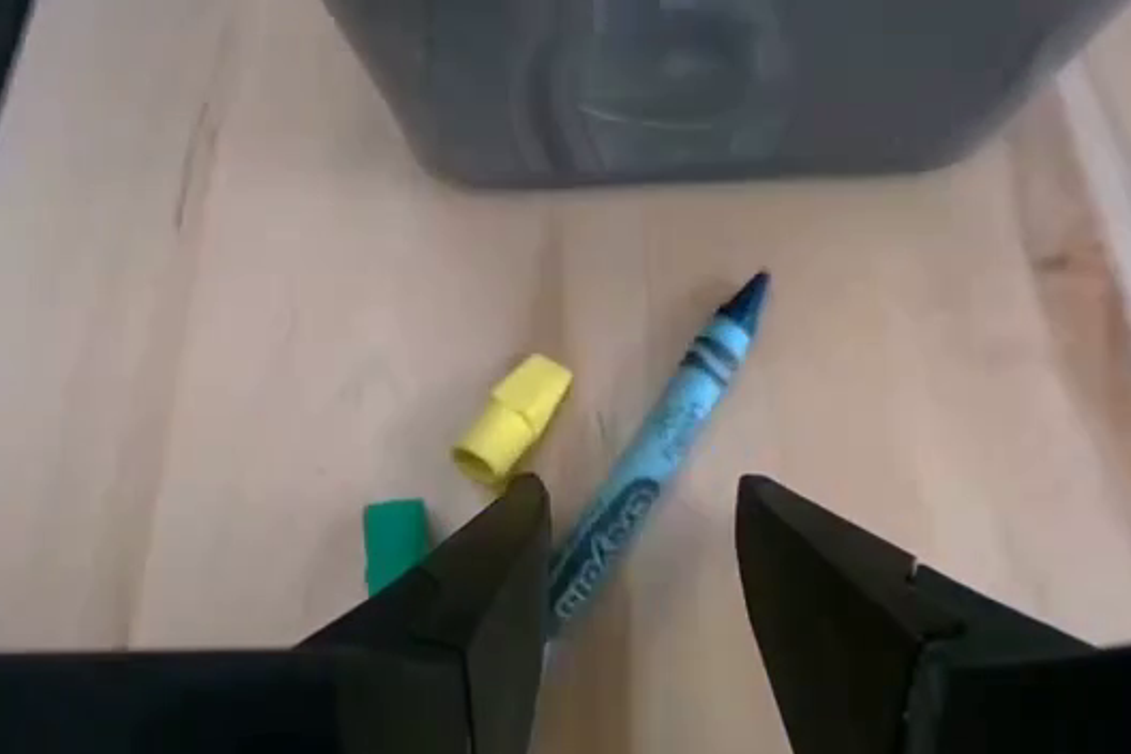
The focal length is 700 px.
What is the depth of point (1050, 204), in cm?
13.3
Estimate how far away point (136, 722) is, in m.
0.035
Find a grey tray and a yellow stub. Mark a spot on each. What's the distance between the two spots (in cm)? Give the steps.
Grey tray: pixel (722, 86), depth ~ 11.1 cm
Yellow stub: pixel (513, 414), depth ~ 11.4 cm
Gap across the image ~ 6.3 cm
Depth gap = 11.4 - 11.1 = 0.3 cm
Total distance = sqrt(gap across the image**2 + depth gap**2) = sqrt(6.3**2 + 0.3**2) = 6.3 cm
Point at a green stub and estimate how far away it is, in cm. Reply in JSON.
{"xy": [397, 543], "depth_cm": 10.9}
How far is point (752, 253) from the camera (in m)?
0.132
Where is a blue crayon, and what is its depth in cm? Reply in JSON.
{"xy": [662, 448], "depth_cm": 11.4}
